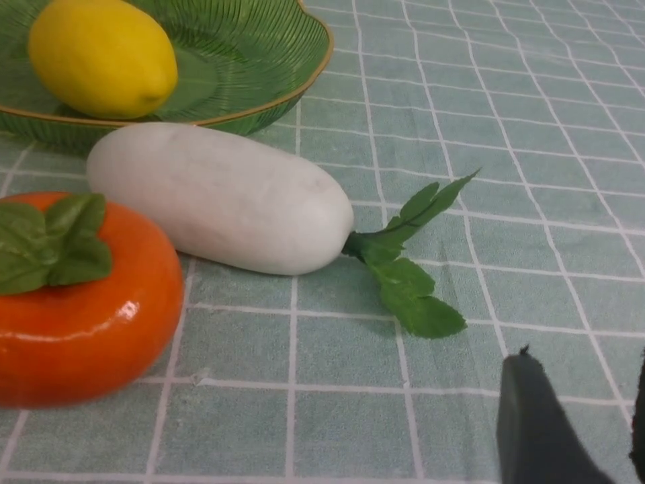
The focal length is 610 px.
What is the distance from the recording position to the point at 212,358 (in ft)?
0.82

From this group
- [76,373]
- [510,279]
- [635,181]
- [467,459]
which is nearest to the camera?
[76,373]

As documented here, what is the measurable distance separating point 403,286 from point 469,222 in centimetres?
8.0

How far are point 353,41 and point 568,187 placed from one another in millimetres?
224

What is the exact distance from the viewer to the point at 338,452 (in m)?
0.23

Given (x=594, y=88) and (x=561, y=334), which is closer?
(x=561, y=334)

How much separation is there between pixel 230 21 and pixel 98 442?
0.34m

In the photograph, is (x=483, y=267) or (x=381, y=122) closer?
(x=483, y=267)

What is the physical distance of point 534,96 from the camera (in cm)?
46.8

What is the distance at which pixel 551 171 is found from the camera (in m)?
0.39

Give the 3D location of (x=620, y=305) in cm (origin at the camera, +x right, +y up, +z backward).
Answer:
(15.0, -3.2, -30.1)

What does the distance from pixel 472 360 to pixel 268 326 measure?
0.298 feet

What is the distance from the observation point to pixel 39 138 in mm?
319

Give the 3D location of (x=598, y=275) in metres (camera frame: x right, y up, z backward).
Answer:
(0.146, -0.018, -0.318)

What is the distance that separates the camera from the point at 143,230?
0.744ft

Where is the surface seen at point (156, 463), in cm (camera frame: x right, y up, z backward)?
(-5.8, -7.7, -21.5)

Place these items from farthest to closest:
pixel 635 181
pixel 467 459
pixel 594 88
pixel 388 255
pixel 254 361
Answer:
1. pixel 594 88
2. pixel 635 181
3. pixel 388 255
4. pixel 254 361
5. pixel 467 459

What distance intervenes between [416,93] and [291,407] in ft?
0.94

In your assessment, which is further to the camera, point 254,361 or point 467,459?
point 254,361

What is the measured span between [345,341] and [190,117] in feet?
0.61

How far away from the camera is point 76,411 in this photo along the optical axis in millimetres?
227

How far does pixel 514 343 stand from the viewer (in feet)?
0.90

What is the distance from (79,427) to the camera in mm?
223
